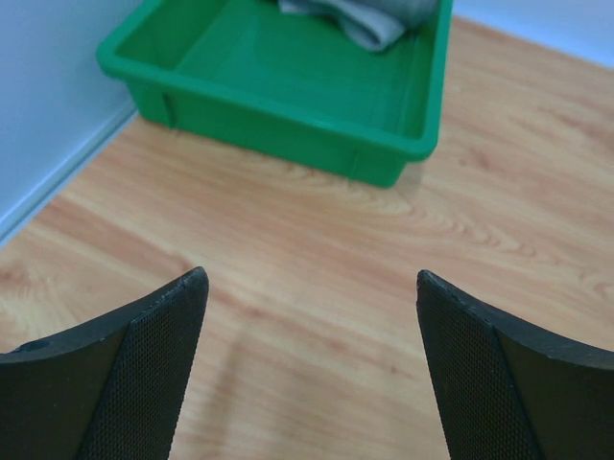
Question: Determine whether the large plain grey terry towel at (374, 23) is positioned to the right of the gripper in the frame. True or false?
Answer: true

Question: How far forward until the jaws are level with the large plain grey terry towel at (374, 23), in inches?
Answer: 13 in

